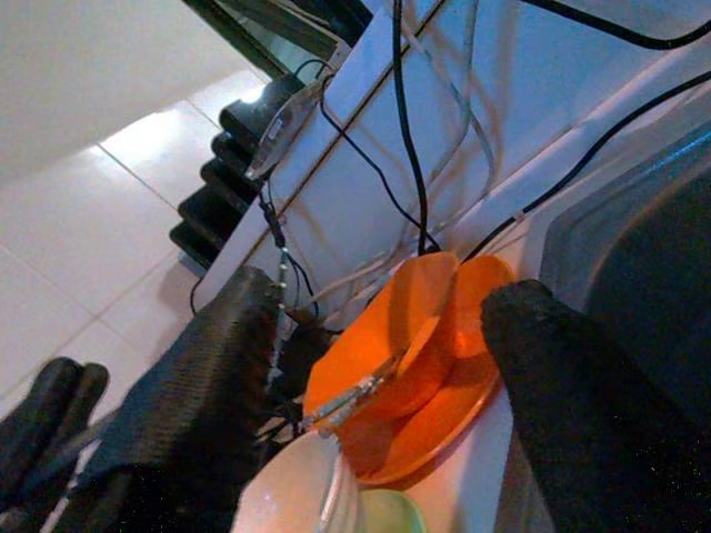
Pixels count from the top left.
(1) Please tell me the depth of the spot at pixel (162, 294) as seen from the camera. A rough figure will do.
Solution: approximately 82 cm
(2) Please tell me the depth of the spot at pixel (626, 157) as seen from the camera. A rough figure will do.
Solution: approximately 35 cm
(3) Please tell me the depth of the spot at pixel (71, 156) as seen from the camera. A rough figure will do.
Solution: approximately 86 cm
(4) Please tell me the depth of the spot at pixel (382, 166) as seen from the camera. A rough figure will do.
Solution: approximately 47 cm
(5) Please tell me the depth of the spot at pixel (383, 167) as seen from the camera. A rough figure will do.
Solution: approximately 47 cm
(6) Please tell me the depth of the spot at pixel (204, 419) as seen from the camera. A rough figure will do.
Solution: approximately 6 cm
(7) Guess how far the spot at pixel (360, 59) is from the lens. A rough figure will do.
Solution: approximately 41 cm
